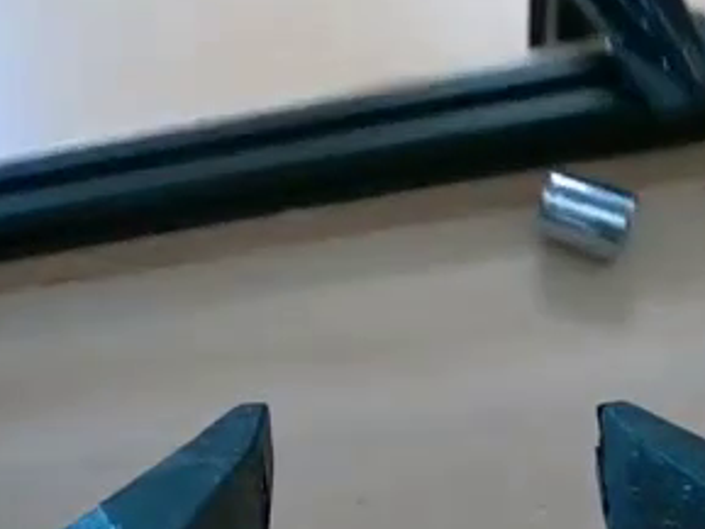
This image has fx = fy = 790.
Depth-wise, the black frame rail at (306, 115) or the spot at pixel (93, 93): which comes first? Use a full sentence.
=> Comparing the black frame rail at (306, 115) with the spot at pixel (93, 93), the nearer to the camera is the black frame rail at (306, 115).
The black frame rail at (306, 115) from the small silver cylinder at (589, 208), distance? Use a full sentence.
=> The direct distance between the black frame rail at (306, 115) and the small silver cylinder at (589, 208) works out to 0.076 metres.
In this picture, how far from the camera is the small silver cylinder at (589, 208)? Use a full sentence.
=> The camera sees the small silver cylinder at (589, 208) at a depth of 0.188 metres.
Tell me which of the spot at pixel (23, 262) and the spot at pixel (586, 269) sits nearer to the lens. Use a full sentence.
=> Out of the spot at pixel (23, 262) and the spot at pixel (586, 269), closest to the camera is the spot at pixel (586, 269).
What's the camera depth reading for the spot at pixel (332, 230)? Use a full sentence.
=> The distance from the camera to the spot at pixel (332, 230) is 0.214 metres.
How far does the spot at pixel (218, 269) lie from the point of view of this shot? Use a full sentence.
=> Judging by eye, the spot at pixel (218, 269) is 0.214 metres from the camera.
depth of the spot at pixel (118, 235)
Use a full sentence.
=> Seen from the camera, the spot at pixel (118, 235) lies at a depth of 0.221 metres.
